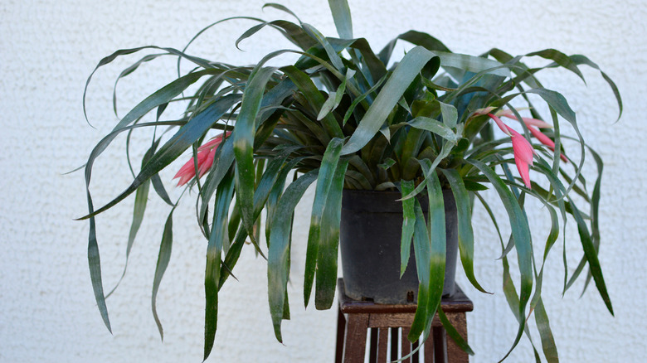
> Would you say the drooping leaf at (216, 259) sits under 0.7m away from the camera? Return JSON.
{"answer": false}
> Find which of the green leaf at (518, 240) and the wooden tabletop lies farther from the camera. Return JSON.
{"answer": "wooden tabletop"}
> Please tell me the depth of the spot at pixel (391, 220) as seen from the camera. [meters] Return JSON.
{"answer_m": 1.124}
